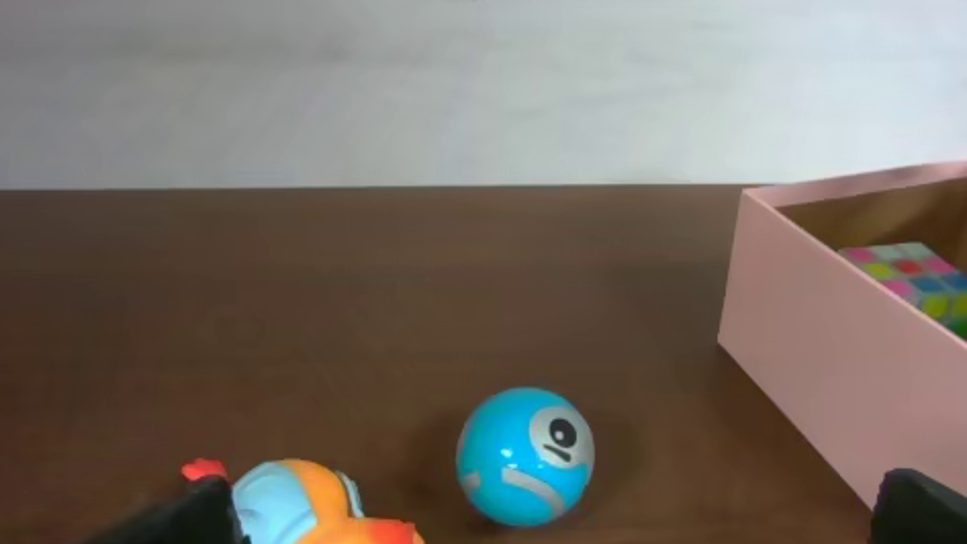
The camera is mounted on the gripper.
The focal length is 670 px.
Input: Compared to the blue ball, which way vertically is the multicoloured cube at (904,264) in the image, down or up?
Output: up
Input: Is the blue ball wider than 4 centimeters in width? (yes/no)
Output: Yes
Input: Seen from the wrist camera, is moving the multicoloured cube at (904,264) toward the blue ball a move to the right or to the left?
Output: left
